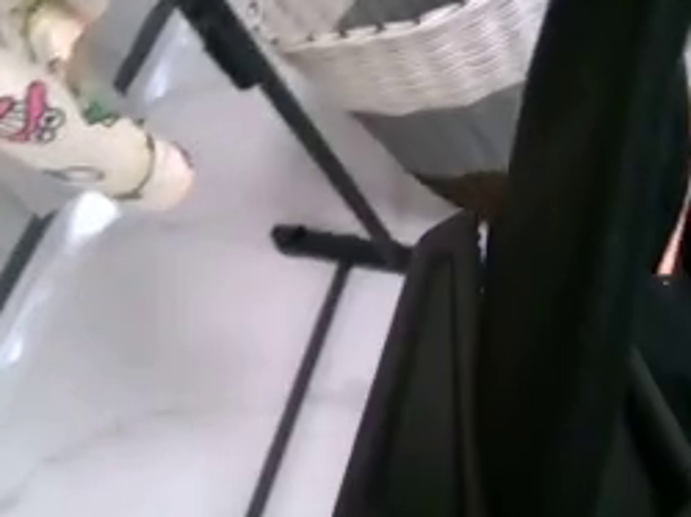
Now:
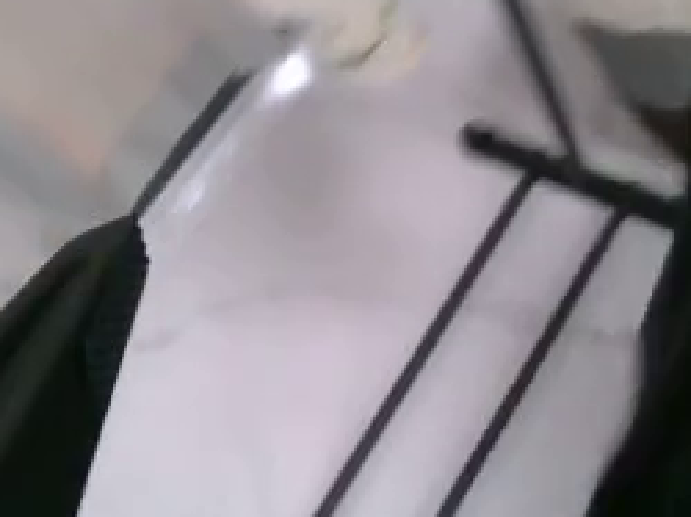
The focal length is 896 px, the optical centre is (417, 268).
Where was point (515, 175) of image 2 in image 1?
[330, 265]
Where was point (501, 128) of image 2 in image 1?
[310, 221]
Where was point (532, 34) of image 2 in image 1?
[309, 133]
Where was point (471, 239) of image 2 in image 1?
[301, 333]
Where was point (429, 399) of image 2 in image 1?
[291, 500]
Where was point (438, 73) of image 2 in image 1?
[238, 180]
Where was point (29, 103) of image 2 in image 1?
out of view
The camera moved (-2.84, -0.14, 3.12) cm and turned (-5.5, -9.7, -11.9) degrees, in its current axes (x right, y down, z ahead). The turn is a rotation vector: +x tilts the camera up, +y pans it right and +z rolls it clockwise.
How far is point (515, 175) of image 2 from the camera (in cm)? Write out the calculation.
Match in image 1: (330, 265)
Lens distortion: small
With the camera's turn undone = (330, 265) rotated by (5.5, 9.7, 11.9) degrees = (493, 177)
Shift in x = 493 - 515 = -22 px
Pixels from centre = 493 - 417 = 76 px
Depth = (focal length * move right - pixels from centre * move ahead) / shift = (896 * (-2.84) - 76 * 3.12) / (-22) = (-2544.64 - 237.12) / (-22) = -2781.76 / (-22) = 126.4 cm
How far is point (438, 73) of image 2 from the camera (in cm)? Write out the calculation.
Match in image 1: (238, 180)
Lens distortion: small
With the camera's turn undone = (238, 180) rotated by (5.5, 9.7, 11.9) degrees = (420, 75)
Shift in x = 420 - 438 = -18 px
Pixels from centre = 420 - 417 = 3 px
Depth = (focal length * move right - pixels from centre * move ahead) / shift = (896 * (-2.84) - 3 * 3.12) / (-18) = (-2544.64 - 9.36) / (-18) = -2554 / (-18) = 141.9 cm
